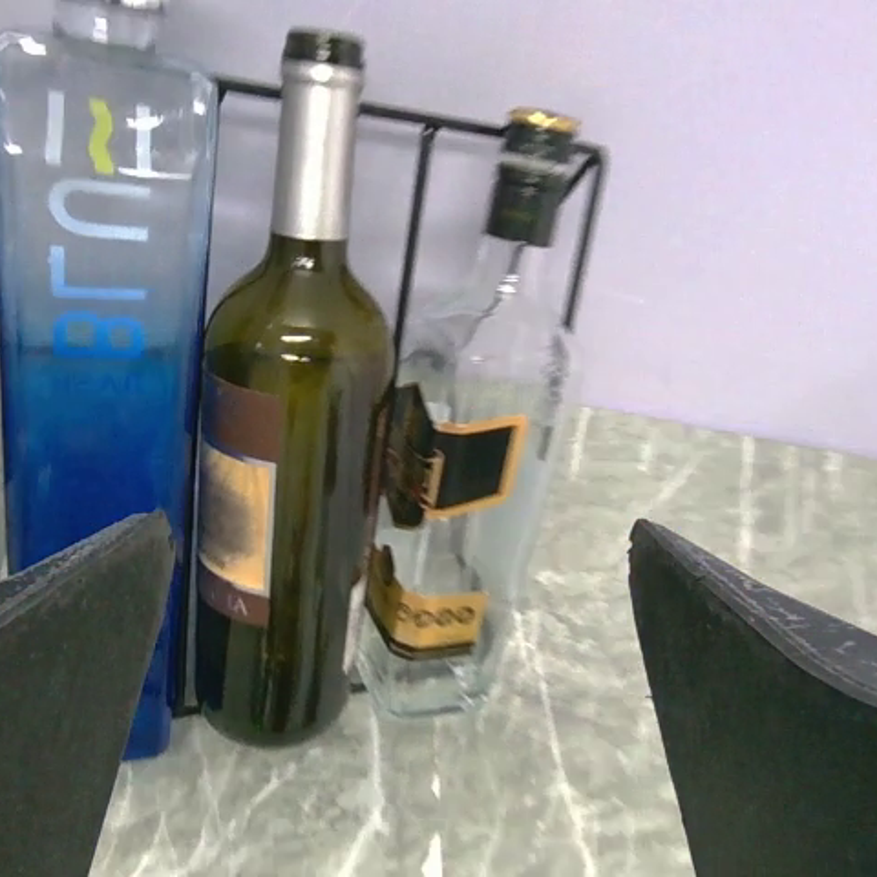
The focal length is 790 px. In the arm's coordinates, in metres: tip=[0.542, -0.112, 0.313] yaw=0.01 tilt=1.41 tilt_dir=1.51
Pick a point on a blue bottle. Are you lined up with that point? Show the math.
Blue bottle: at (101, 108)
Where the gripper would land if lowered straight down: (179, 741)
Gap right in the image ≈ -0.079 m
Gap up in the image ≈ 0.142 m
Image right, in the arm's axes = (cos(yaw), sin(yaw)) = (cos(0.01), sin(0.01)) = (1.000, 0.010)
Image up, in the arm's axes = (-sin(yaw), cos(yaw)) = (-0.010, 1.000)
Move = gap right × image right + gap up × image up = -0.079 × (1.000, 0.010) + 0.142 × (-0.010, 1.000) = (-0.080, 0.141) m
Target = tip + move = (0.542, -0.112) + (-0.080, 0.141) = (0.462, 0.029) m
Length of the move = √((-0.080)² + 0.141²) = 0.162 m
Lined up (within 0.02 m)? 0.162 ≥ 0.02, so no
